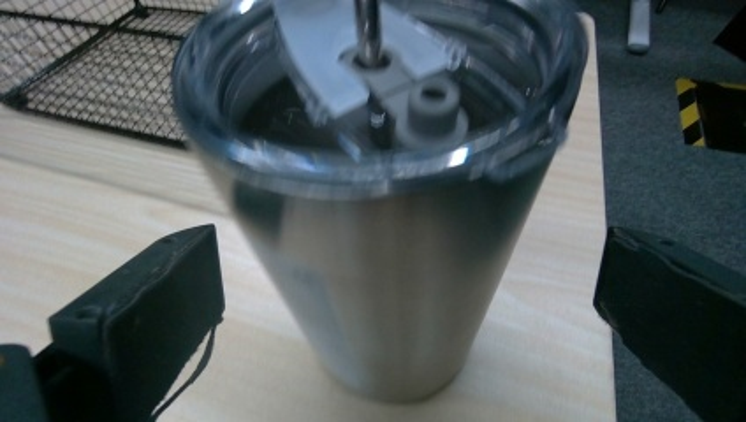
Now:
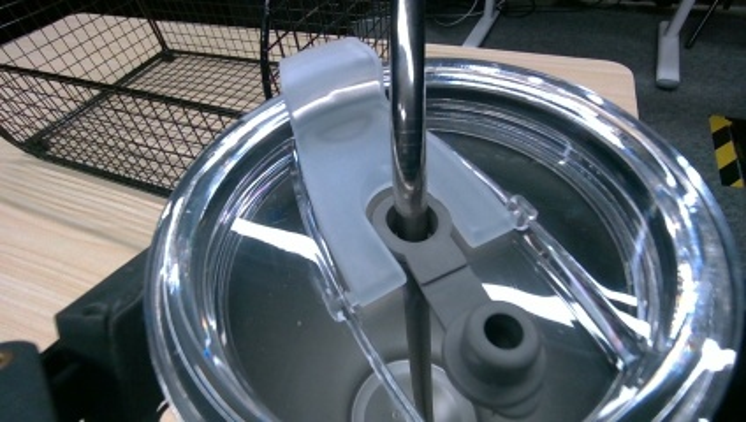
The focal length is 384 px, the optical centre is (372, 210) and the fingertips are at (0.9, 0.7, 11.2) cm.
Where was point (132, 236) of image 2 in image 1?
[125, 179]
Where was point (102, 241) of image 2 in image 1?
[94, 184]
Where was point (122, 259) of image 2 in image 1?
[116, 199]
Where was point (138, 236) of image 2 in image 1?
[130, 179]
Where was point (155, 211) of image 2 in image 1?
[143, 156]
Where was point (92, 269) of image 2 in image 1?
[88, 209]
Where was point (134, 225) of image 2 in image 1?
[125, 169]
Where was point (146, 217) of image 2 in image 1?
[137, 161]
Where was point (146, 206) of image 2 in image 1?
[135, 152]
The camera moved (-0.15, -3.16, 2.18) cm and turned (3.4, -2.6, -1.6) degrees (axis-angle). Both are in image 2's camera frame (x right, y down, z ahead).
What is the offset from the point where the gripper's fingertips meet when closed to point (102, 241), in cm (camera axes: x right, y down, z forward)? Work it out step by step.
Match in image 1: (94, 184)
Lens distortion: small
With the camera's turn undone = (94, 184) rotated by (-3.4, 2.6, 1.6) degrees = (121, 200)
Parallax in y = 200 - 241 = -41 px
Pixels from centre = 200 - 210 = -10 px
Depth = (focal length * move down - pixels from centre * move ahead) / parallax = (384 * (-3.16) - (-10) * 2.18) / (-41) = (-1213.44 - (-21.8)) / (-41) = -1191.64 / (-41) = 29.1 cm
Right of the camera ≈ -20.7 cm
Down from the camera ≈ 2.4 cm
Offset = (right, down, depth) - fingertips = (-20.7, 2.4, 29.1) - (0.9, 0.7, 11.2) = (-21.6, 1.7, 17.9) cm
Between the fingers? no
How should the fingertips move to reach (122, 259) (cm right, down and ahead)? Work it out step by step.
Match in image 1: (116, 199)
Lens distortion: small
With the camera's turn undone = (116, 199) rotated by (-3.4, 2.6, 1.6) degrees = (141, 215)
Parallax in y = 215 - 259 = -44 px
Pixels from centre = 215 - 210 = 5 px
Depth = (focal length * move down - pixels from centre * move ahead) / parallax = (384 * (-3.16) - 5 * 2.18) / (-44) = (-1213.44 - 10.9) / (-44) = -1224.34 / (-44) = 27.8 cm
Right of the camera ≈ -18.3 cm
Down from the camera ≈ 3.6 cm
Offset = (right, down, depth) - fingertips = (-18.3, 3.6, 27.8) - (0.9, 0.7, 11.2) = (-19.2, 2.9, 16.6) cm
Between the fingers? no
